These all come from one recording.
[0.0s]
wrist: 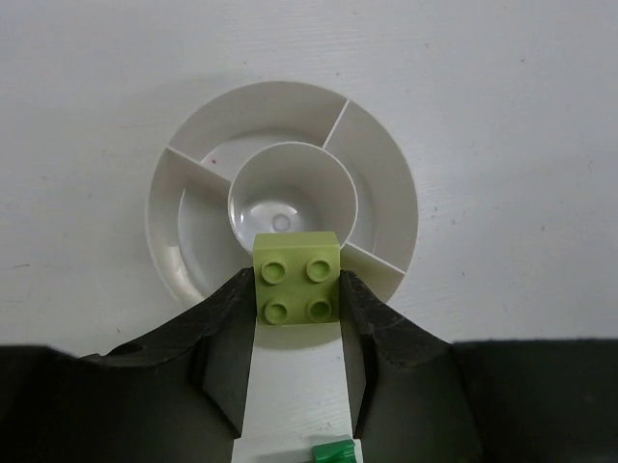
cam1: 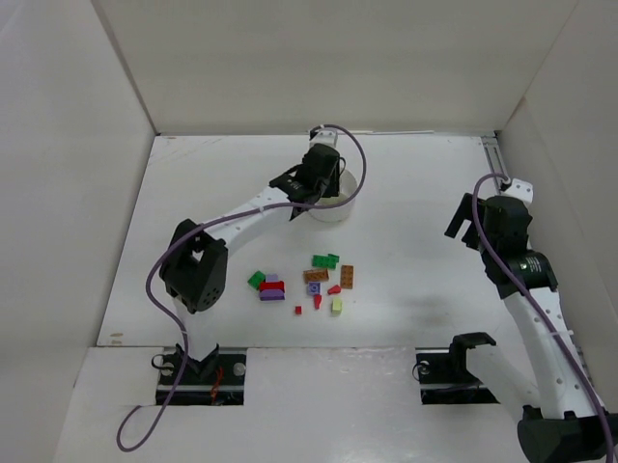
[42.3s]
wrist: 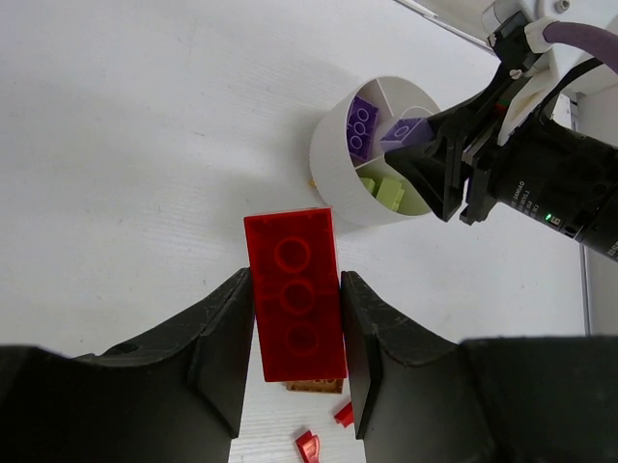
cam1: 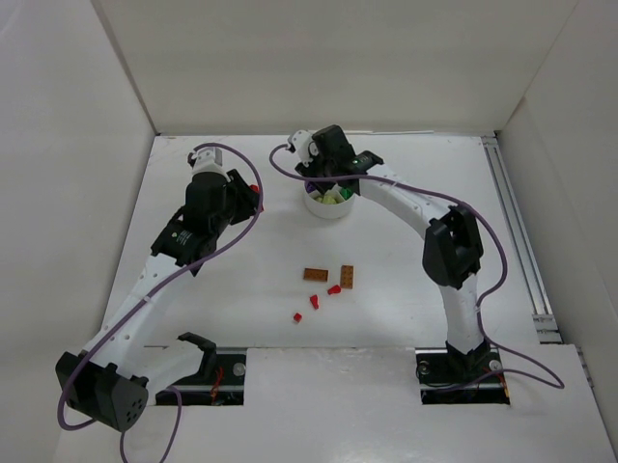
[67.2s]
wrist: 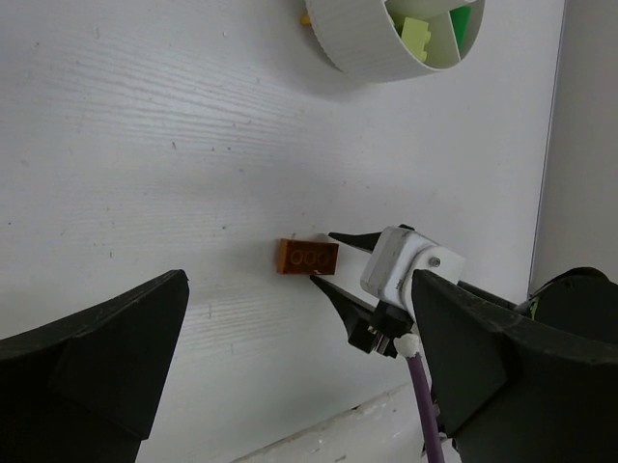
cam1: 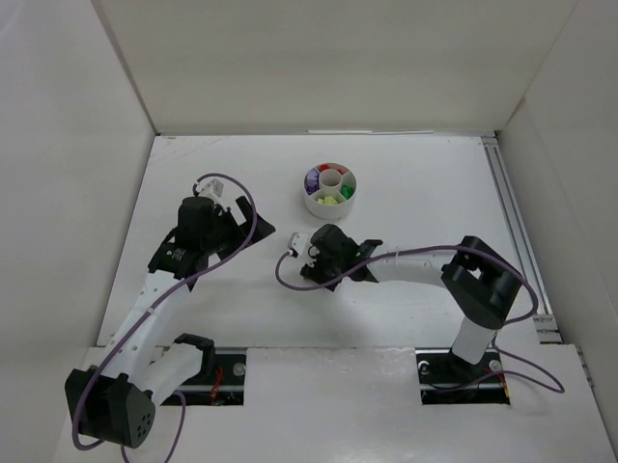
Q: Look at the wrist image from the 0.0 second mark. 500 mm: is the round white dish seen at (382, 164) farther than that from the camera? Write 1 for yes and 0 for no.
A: 0
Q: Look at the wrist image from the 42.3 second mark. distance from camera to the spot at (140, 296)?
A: About 334 mm.
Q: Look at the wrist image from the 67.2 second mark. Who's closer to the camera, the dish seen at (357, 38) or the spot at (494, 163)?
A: The dish seen at (357, 38).
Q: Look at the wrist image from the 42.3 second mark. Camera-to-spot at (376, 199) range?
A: About 379 mm.
